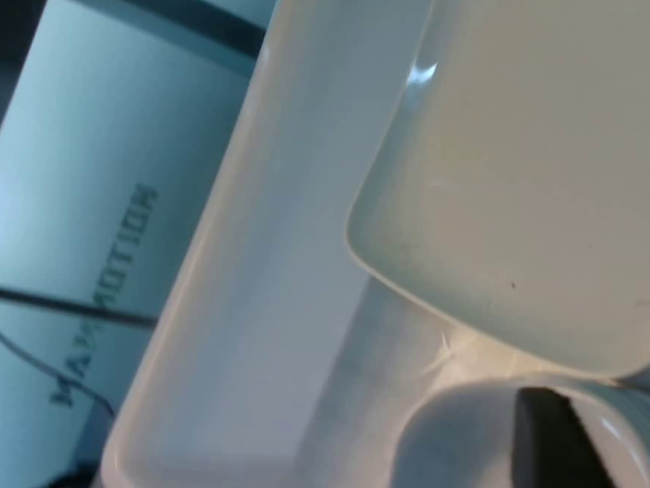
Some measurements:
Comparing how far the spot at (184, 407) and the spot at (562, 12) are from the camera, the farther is the spot at (184, 407).
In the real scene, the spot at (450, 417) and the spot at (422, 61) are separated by 9.0 inches, point to point.
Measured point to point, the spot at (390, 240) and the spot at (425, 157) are 2.1 inches apart.
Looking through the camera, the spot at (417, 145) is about 15.2 inches away.
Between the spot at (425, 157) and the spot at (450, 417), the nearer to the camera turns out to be the spot at (450, 417).
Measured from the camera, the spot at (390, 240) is 14.4 inches away.
